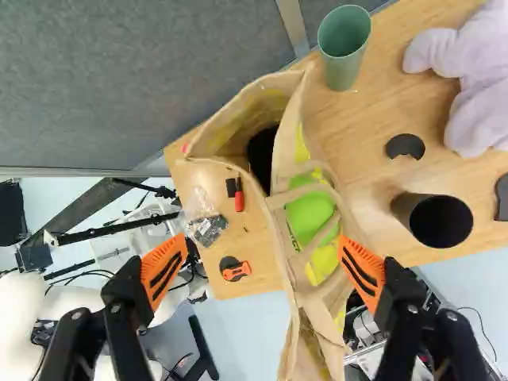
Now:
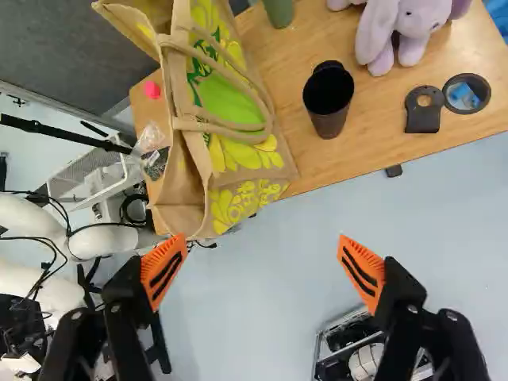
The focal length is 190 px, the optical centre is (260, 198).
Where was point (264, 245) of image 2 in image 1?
hidden
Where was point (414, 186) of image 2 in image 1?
hidden
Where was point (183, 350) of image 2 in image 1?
[227, 364]
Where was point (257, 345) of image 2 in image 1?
hidden
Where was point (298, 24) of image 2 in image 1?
[363, 86]
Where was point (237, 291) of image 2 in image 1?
[276, 312]
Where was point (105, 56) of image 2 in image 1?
[141, 128]
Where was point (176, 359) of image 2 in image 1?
[221, 372]
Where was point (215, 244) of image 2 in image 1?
hidden
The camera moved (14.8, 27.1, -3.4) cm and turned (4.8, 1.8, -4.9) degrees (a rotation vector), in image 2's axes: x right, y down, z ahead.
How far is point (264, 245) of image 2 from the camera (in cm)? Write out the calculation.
In image 1: hidden, so can't triangulate
Depth by eye ≈ 118.5 cm
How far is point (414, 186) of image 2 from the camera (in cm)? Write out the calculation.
In image 1: hidden, so can't triangulate
Depth by eye ≈ 92.2 cm
